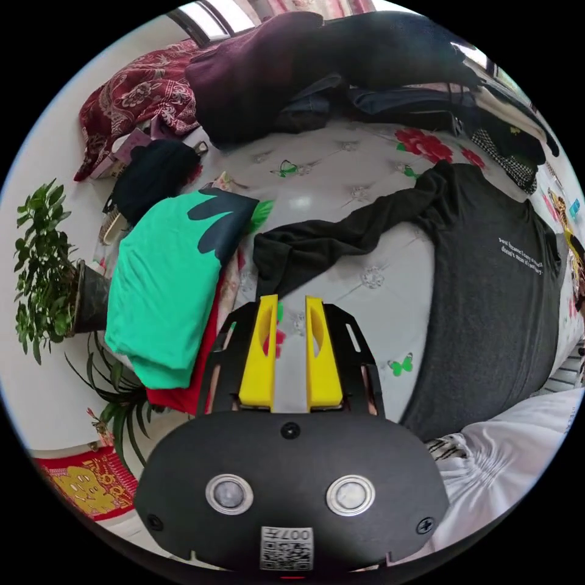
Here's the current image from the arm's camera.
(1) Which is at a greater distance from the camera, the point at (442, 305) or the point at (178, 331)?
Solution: Out of the point at (442, 305) and the point at (178, 331), the one further from the camera is the point at (442, 305).
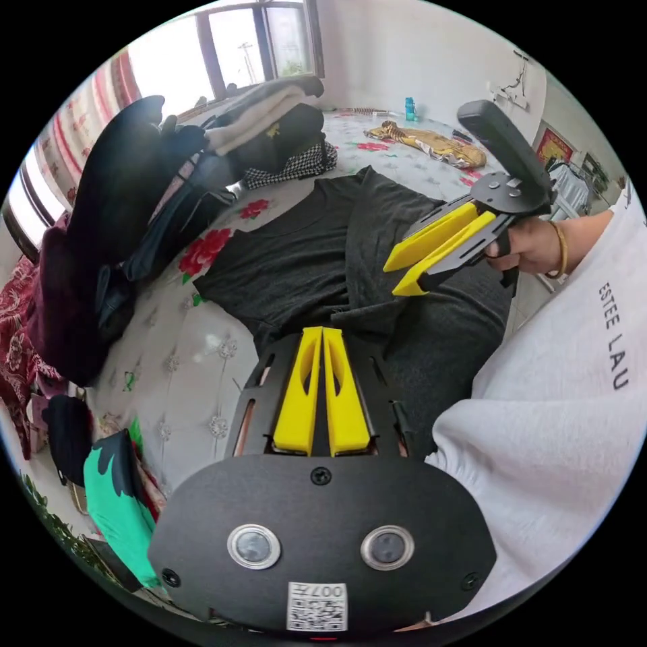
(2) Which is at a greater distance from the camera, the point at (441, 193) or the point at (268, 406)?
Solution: Out of the point at (441, 193) and the point at (268, 406), the one further from the camera is the point at (441, 193).
